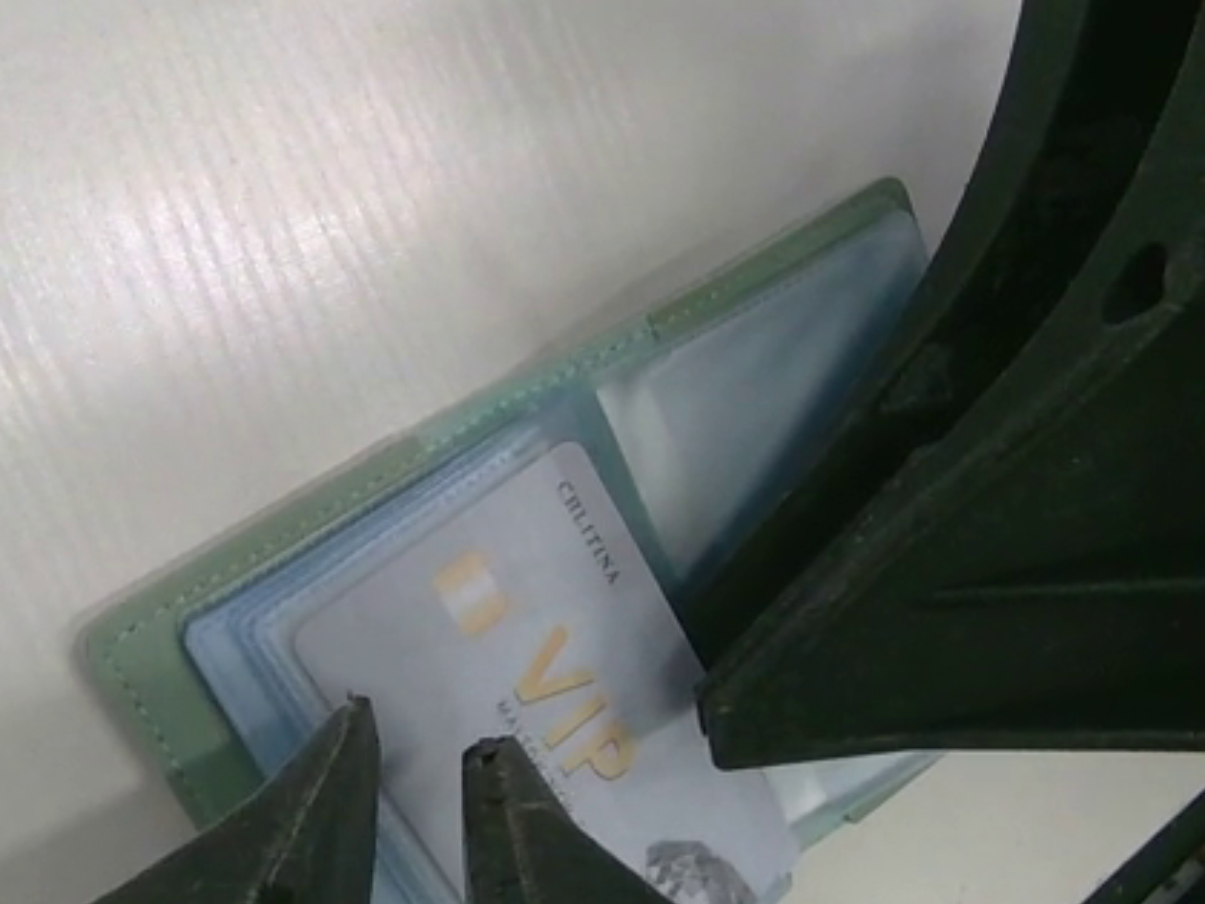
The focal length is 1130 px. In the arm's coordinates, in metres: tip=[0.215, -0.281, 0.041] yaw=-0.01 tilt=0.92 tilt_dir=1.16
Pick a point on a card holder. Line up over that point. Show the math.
Card holder: pixel (692, 406)
Where the gripper would land: (346, 735)
Error right in the image ~ 0.061 m
Error up in the image ~ 0.054 m
Image right, in the arm's axes = (cos(yaw), sin(yaw)) = (cos(-0.01), sin(-0.01)) = (1.000, -0.010)
Image up, in the arm's axes = (-sin(yaw), cos(yaw)) = (0.010, 1.000)
Move = error right * image right + error up * image up = 0.061 * (1.000, -0.010) + 0.054 * (0.010, 1.000) = (0.062, 0.053) m
New position = tip + move = (0.215, -0.281) + (0.062, 0.053) = (0.277, -0.228) m
Length of the move = sqrt(0.062**2 + 0.053**2) = 0.082 m
Lined up to begin with (within 0.02 m)? 0.082 >= 0.02, so no
